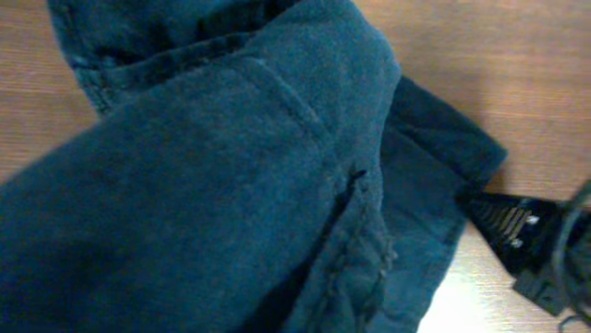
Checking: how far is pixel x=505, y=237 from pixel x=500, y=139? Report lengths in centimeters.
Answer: 11.3 cm
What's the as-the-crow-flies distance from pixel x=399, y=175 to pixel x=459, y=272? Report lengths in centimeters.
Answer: 11.2 cm
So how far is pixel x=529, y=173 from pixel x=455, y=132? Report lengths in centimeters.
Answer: 9.7 cm
